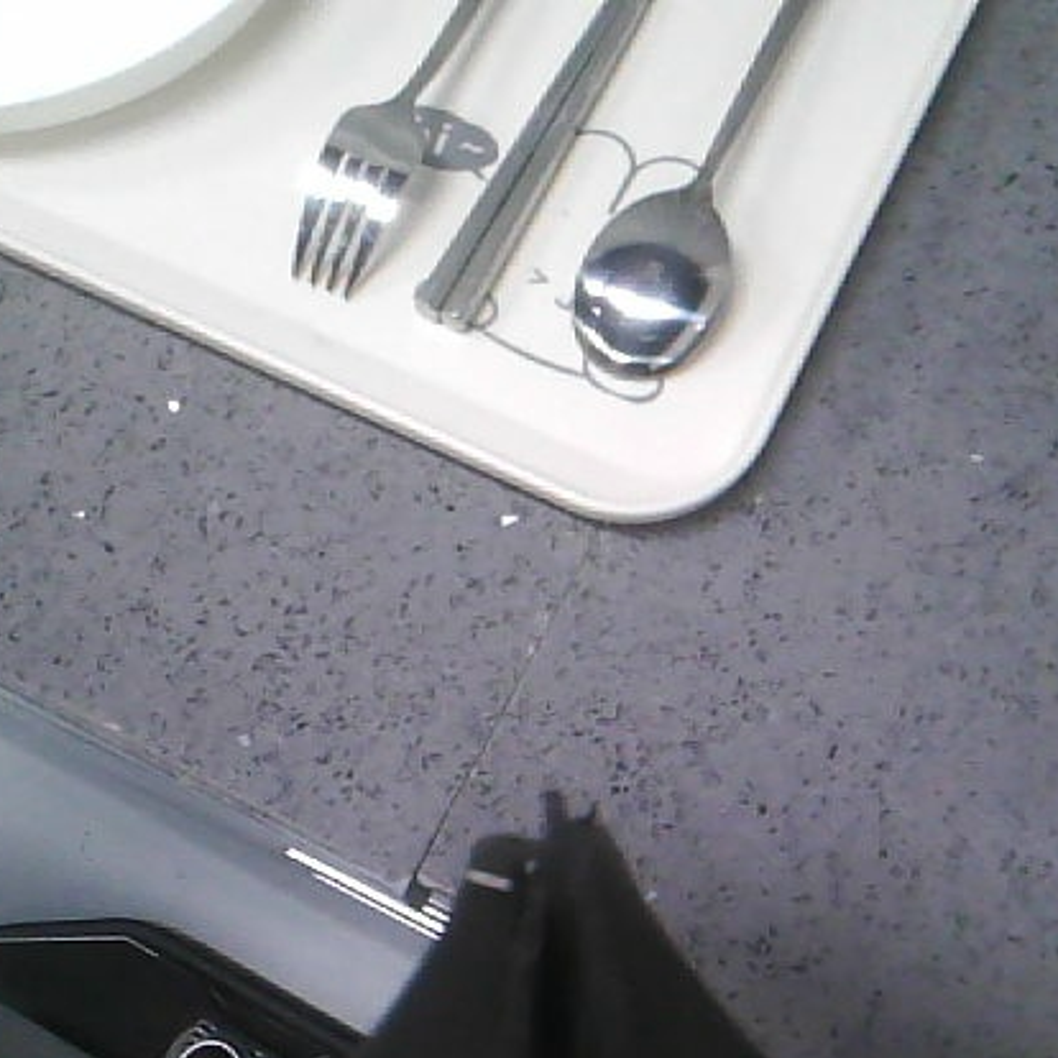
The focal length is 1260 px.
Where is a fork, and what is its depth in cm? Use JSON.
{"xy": [371, 152], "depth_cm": 32.4}
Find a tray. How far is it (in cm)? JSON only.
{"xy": [162, 203], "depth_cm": 33.1}
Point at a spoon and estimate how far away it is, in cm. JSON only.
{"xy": [655, 274], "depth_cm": 31.1}
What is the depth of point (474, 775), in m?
0.28
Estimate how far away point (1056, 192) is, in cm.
32.9
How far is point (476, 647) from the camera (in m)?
0.29
